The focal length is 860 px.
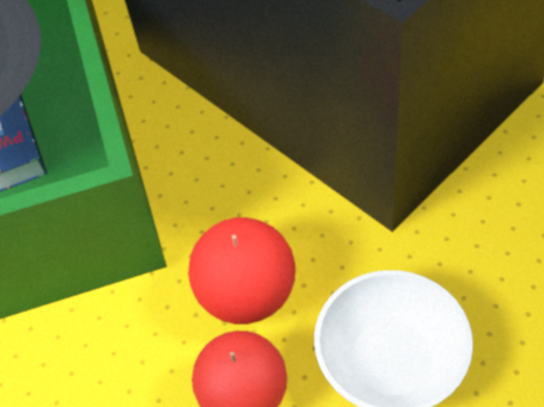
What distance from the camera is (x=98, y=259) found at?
625 mm

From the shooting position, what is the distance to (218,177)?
0.705 metres

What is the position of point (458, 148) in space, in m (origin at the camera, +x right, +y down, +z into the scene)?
(0.144, -0.043, 0.664)

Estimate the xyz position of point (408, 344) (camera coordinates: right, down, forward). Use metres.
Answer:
(0.095, 0.099, 0.603)

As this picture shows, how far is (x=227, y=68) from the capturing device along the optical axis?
2.234ft

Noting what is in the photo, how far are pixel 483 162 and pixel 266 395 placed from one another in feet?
0.893

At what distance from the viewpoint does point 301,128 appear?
0.655 meters

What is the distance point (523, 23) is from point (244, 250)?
0.258m

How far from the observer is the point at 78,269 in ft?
2.056

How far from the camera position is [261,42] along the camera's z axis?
0.613 m

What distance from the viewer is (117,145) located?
57.7cm

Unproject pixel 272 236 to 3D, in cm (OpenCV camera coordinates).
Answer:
(0.0, 2.3, 59.4)

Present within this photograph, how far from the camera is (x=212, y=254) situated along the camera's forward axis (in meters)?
0.584

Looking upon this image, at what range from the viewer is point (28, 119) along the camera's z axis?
28.99 inches
